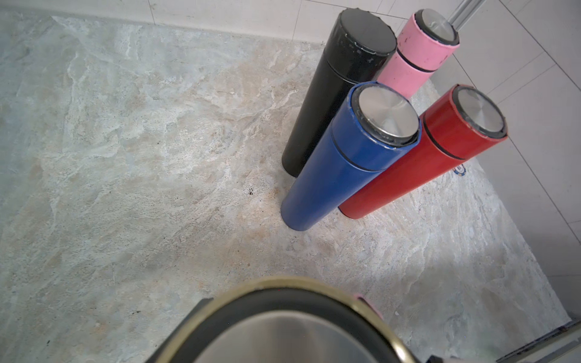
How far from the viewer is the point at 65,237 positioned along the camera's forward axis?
0.259 metres

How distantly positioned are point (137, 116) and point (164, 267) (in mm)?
244

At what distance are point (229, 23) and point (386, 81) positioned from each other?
417mm

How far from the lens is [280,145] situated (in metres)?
0.390

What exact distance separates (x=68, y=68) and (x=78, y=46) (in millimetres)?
54

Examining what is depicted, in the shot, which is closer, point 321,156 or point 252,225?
point 321,156

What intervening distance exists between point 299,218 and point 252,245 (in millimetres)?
82

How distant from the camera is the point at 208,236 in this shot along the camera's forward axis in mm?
299

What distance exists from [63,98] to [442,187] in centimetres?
73.2

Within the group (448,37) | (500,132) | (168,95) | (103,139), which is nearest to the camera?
(500,132)

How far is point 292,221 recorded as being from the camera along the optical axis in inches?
12.30

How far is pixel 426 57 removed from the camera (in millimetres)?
234

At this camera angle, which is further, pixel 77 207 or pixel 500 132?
pixel 77 207

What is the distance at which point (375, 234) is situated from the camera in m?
0.364

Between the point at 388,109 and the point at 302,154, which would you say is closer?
the point at 388,109

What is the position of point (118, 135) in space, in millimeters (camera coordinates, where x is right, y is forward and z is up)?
(-263, 325, 82)

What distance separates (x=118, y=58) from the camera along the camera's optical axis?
0.380 meters

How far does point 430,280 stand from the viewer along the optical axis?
35.5cm

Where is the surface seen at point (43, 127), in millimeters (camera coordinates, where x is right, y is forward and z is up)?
(-357, 303, 89)

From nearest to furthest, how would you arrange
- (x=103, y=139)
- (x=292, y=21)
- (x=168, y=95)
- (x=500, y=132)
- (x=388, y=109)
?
(x=388, y=109), (x=500, y=132), (x=103, y=139), (x=168, y=95), (x=292, y=21)

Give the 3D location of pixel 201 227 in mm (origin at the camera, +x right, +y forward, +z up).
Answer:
(-120, 301, -52)

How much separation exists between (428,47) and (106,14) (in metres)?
0.596

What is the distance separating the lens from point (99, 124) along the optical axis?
0.325 metres
